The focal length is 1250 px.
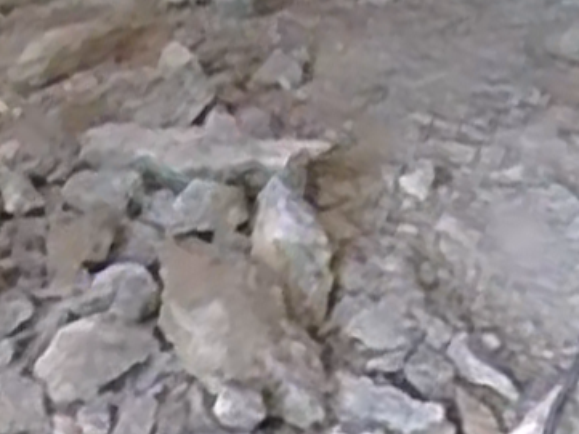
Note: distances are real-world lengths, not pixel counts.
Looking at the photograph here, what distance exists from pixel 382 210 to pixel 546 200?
0.437 ft

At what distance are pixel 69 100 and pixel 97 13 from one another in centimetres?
18.5

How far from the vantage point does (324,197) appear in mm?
972

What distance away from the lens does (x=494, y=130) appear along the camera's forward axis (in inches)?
41.58

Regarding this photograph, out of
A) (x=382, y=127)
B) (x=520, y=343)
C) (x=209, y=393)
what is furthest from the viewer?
(x=382, y=127)

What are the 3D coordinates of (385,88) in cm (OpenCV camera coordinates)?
(8.5, -11.4, 110.6)

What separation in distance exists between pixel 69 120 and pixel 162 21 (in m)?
0.213

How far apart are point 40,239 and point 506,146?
39.8 centimetres

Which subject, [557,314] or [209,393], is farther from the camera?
[557,314]

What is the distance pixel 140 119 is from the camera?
0.971m

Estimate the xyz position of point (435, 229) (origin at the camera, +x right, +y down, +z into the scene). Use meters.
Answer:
(0.109, 0.009, 0.942)

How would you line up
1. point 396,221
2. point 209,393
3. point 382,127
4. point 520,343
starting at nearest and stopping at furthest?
point 209,393 < point 520,343 < point 396,221 < point 382,127

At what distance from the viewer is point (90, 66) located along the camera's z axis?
1.063 meters

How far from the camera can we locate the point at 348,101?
1079 mm

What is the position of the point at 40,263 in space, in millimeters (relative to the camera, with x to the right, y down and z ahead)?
(-166, 31, 838)

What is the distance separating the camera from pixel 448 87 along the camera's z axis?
1.103 m

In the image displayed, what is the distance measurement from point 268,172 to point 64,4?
14.40 inches

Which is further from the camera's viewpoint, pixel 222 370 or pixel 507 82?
pixel 507 82

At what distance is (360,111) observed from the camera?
107.5cm

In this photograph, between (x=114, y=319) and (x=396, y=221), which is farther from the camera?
(x=396, y=221)

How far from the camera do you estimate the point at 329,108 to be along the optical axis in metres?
1.072

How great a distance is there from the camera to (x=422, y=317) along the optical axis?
0.835 m

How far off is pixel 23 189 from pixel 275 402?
276 mm
